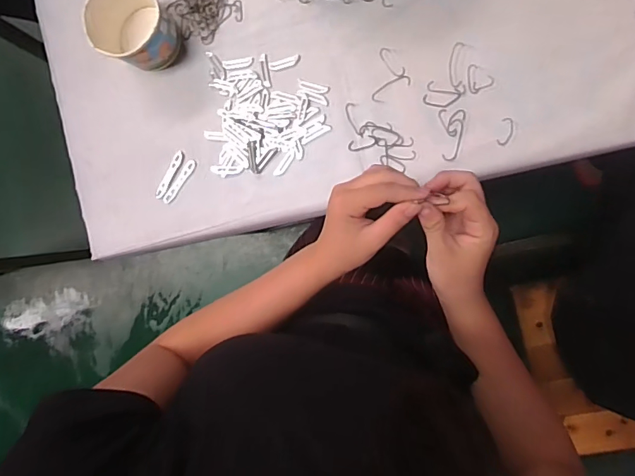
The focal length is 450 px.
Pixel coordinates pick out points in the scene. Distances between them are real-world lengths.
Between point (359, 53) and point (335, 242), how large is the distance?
28.4 centimetres

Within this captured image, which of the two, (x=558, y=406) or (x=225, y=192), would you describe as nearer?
(x=225, y=192)

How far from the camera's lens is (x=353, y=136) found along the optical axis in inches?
22.13

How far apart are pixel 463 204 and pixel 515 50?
0.886ft

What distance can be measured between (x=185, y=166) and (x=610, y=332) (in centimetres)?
58.0

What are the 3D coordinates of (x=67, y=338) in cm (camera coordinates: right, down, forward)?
(-86.5, 34.7, 157.5)

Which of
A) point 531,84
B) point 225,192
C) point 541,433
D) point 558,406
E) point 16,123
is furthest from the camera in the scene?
point 16,123

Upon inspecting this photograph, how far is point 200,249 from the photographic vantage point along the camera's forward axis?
4.845ft

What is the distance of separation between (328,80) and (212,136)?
16.5 cm

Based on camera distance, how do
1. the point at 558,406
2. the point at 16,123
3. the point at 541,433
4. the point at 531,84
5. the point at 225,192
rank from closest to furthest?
the point at 541,433
the point at 531,84
the point at 225,192
the point at 558,406
the point at 16,123

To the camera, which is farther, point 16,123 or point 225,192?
point 16,123

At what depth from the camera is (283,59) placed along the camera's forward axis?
1.883 ft

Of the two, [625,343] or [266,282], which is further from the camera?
[625,343]

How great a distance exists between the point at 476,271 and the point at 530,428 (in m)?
0.150

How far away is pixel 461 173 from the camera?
0.393 meters

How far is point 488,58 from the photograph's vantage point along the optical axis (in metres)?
0.535

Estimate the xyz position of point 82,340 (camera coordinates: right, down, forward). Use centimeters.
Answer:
(-81.8, 35.7, 158.2)

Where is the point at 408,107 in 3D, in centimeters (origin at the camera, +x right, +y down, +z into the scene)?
(11.0, -15.8, 55.1)

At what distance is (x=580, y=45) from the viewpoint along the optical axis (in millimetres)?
520

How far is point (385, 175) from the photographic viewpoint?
1.265 ft

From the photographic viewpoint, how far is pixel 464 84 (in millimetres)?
539

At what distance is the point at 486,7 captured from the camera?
535 mm

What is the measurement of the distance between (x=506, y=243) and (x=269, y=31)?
36.48 inches
